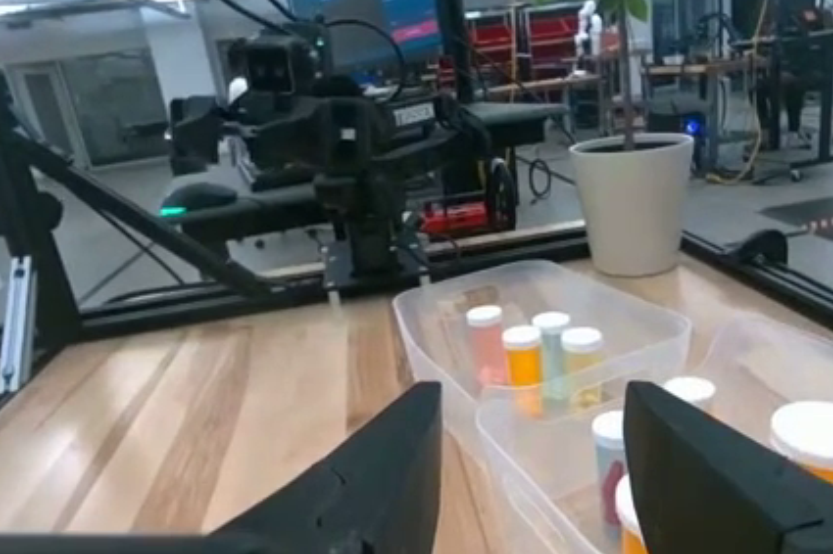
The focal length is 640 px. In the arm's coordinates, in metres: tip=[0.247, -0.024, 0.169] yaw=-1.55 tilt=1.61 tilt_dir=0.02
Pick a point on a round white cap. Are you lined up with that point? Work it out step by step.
Round white cap: at (520, 337)
Where the gripper would land if lowered straight down: below the picture
Error right in the picture ≈ 0.017 m
Error up in the picture ≈ 0.319 m
Picture right, in the arm's axes = (cos(yaw), sin(yaw)) = (cos(-1.55), sin(-1.55)) = (0.021, -1.000)
Picture up, in the arm's axes = (-sin(yaw), cos(yaw)) = (1.000, 0.021)
Move = error right × picture right + error up × picture up = 0.017 × (0.021, -1.000) + 0.319 × (1.000, 0.021) = (0.319, -0.010) m
Target = tip + move = (0.247, -0.024) + (0.319, -0.010) = (0.566, -0.034) m
Length of the move = √(0.319² + (-0.010)²) = 0.319 m
Lined up (within 0.02 m)? 0.319 ≥ 0.02, so no
